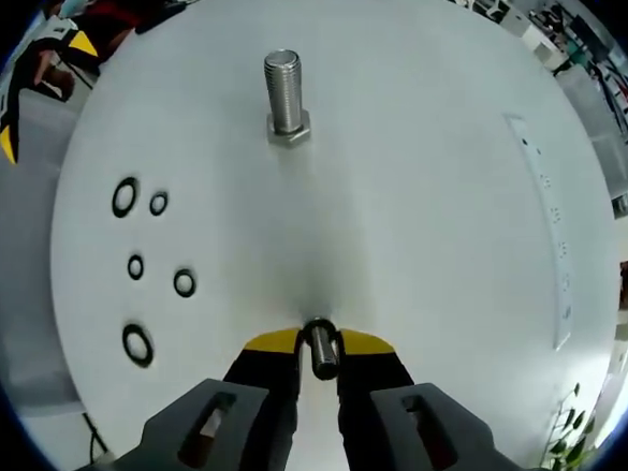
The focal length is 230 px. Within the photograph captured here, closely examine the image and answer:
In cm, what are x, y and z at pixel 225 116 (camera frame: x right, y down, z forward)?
(-6.9, -9.4, 15.3)

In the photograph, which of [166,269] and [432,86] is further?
[432,86]

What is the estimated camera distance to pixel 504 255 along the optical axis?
0.460 feet

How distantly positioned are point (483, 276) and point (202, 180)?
0.715 feet

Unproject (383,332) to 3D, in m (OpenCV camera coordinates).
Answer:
(0.043, 0.060, 0.128)

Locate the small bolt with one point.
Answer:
(323, 352)

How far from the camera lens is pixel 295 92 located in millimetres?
105

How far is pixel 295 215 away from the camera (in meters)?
0.140

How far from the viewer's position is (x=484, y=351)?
0.126 m

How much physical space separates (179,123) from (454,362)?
28.6 centimetres

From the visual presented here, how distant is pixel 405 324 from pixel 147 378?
193mm

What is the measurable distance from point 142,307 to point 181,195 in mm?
87

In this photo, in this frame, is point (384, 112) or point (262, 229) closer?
point (262, 229)

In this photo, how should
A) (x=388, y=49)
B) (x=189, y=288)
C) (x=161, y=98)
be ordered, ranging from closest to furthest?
(x=189, y=288) < (x=161, y=98) < (x=388, y=49)

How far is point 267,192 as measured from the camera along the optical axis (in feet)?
0.466

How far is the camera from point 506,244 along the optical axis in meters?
0.142

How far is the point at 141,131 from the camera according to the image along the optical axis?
150 mm

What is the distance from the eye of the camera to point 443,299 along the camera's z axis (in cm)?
13.3
